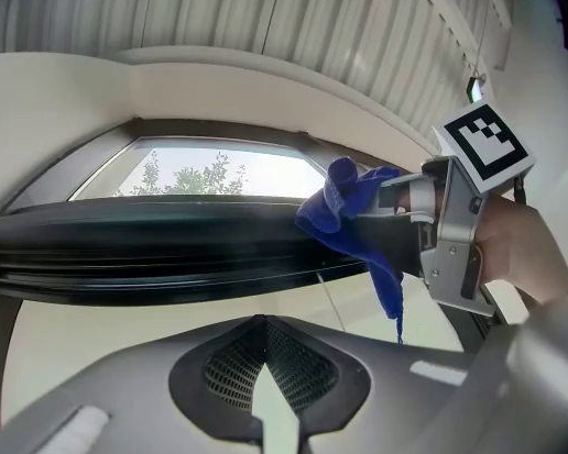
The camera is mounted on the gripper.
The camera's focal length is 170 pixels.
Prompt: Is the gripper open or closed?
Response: The gripper at the bottom edge looks slightly open, with its jaws meeting at the far end and a gap between them nearer the camera.

Prompt: So how far away from us is the spot at pixel (138, 157) in this picture?
Response: The spot at pixel (138, 157) is at a depth of 0.594 metres.

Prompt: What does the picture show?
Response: A wide-angle view shows a hand-held device with a square black-and-white marker holding a blue cloth against a dark horizontal surface by a window, with gripper jaws in the foreground.

Prompt: Hey, which is nearer the camera, the cloth @ (355, 214) or the spot at pixel (217, 157)?
Response: Out of the cloth @ (355, 214) and the spot at pixel (217, 157), closest to the camera is the cloth @ (355, 214).

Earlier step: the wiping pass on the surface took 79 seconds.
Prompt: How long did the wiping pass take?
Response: 79 seconds

Prompt: How long would a straight line from the spot at pixel (275, 342) to the spot at pixel (199, 137) be?
Response: The distance separating the spot at pixel (275, 342) and the spot at pixel (199, 137) is roughly 0.954 metres.

Prompt: Kindly provide the distance between the cloth @ (355, 214) and the spot at pixel (138, 157).
Response: Taking depth into account, the cloth @ (355, 214) and the spot at pixel (138, 157) are 0.937 metres apart.

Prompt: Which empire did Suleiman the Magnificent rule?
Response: The Ottoman Empire

